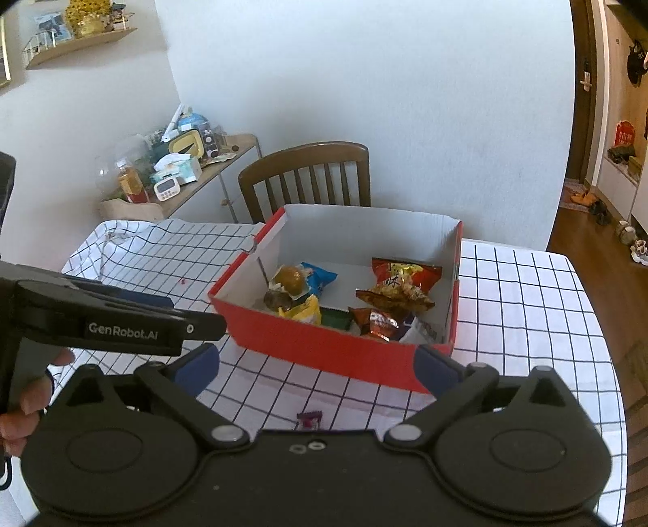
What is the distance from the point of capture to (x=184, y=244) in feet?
2.18

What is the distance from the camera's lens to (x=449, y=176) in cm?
105.3

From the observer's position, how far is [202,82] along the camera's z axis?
104.3 cm

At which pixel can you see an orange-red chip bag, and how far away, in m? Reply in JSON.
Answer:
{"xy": [401, 284], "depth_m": 0.371}

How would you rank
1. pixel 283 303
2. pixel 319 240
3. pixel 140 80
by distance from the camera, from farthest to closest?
pixel 140 80
pixel 319 240
pixel 283 303

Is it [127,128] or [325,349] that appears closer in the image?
[325,349]

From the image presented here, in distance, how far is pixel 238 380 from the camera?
14.75 inches

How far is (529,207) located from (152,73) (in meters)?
1.68

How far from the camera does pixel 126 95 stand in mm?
833

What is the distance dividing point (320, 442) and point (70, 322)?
0.10 meters

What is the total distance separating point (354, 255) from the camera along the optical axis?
1.602 feet

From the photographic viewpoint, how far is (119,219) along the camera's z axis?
2.651ft

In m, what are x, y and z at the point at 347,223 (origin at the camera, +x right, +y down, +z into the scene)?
(0.046, -0.080, 0.456)

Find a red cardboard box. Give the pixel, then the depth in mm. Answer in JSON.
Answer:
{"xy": [336, 345], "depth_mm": 297}

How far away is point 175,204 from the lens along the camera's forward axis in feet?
2.65

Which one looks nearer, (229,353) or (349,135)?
(229,353)

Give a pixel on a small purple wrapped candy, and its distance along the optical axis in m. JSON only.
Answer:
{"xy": [310, 418], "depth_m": 0.318}

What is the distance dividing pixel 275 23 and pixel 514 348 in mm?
1206

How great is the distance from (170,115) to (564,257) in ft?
4.78

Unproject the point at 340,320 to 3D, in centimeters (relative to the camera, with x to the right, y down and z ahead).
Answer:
(3.2, 6.1, 41.2)

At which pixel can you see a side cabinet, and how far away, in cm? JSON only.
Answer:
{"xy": [209, 199], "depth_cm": 94.2}
